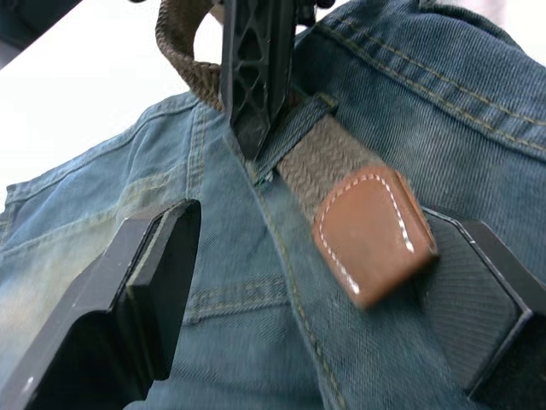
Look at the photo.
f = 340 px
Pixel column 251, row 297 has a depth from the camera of 13.1 centimetres.
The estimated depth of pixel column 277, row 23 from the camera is 12.2 centimetres.
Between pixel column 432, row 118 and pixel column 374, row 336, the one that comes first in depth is pixel column 374, row 336.
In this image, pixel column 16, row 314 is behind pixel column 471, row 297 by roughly 15.0 centimetres.
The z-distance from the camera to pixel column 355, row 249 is 9.6 centimetres.
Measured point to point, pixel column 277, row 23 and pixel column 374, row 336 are 11.1 centimetres apart.
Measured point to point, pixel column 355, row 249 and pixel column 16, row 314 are 23.6 centimetres apart.
